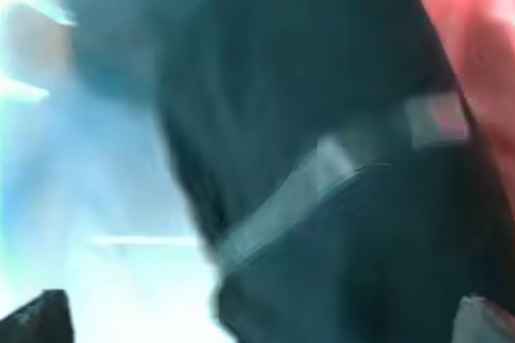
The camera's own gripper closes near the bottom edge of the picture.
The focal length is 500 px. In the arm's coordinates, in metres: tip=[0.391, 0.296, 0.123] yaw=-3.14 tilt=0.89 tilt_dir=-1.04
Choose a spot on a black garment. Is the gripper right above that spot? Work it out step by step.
Black garment: pixel (360, 215)
Spot straight below the gripper: (348, 327)
Offset right in the picture ≈ 0.006 m
Offset up in the picture ≈ 0.028 m
Picture right, in the arm's axes = (cos(yaw), sin(yaw)) = (cos(-3.14), sin(-3.14)) = (-1.000, -0.002)
Picture up, in the arm's axes = (-sin(yaw), cos(yaw)) = (0.002, -1.000)
Move = offset right × picture right + offset up × picture up = 0.006 × (-1.000, -0.002) + 0.028 × (0.002, -1.000) = (-0.006, -0.028) m
Goal = tip + move = (0.391, 0.296) + (-0.006, -0.028) = (0.385, 0.268) m
Length of the move = √((-0.006)² + (-0.028)²) = 0.029 m
Lined up (within 0.02 m)? 0.029 ≥ 0.02, so no
